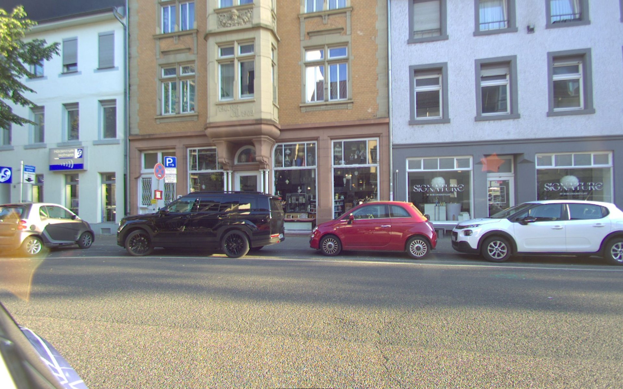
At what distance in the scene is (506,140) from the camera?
456 inches

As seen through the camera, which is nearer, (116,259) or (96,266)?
(96,266)

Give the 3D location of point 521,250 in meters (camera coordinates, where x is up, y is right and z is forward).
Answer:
(-1.31, 5.05, 7.62)

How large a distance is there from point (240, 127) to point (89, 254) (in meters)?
6.45

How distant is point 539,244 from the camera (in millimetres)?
7514

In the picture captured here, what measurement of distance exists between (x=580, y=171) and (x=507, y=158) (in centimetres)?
397

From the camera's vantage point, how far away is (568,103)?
12765 mm

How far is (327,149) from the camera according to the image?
42.9ft

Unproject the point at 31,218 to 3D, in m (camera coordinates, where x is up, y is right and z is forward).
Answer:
(-0.70, -7.98, 9.40)

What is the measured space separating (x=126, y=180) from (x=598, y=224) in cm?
1696

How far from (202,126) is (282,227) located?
7335 millimetres

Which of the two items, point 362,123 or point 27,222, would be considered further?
point 362,123

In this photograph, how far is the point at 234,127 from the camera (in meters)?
12.5

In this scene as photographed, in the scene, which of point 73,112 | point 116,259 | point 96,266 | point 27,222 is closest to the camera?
point 96,266

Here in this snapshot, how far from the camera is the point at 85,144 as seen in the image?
15.7 metres

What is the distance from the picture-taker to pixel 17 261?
8546mm

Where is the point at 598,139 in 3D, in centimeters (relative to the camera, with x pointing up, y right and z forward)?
(178, 989, 1099)

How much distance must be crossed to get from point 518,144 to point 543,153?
2.96ft

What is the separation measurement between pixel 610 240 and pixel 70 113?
2190 cm

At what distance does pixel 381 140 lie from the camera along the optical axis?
1267cm

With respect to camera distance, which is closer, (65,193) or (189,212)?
(189,212)

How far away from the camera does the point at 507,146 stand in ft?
38.1

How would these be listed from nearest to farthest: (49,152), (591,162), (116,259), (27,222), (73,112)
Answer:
(116,259) < (27,222) < (591,162) < (49,152) < (73,112)
